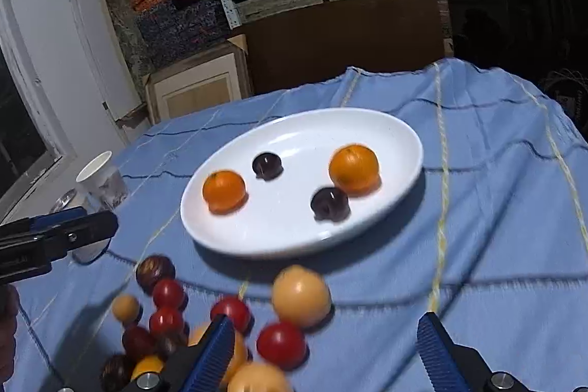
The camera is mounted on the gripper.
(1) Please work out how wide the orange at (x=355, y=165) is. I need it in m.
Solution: 0.046 m
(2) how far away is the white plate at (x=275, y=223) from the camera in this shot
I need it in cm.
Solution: 30.1 cm
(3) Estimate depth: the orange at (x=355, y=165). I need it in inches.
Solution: 11.0 in
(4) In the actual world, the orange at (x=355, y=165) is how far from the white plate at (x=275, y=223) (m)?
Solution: 0.094 m
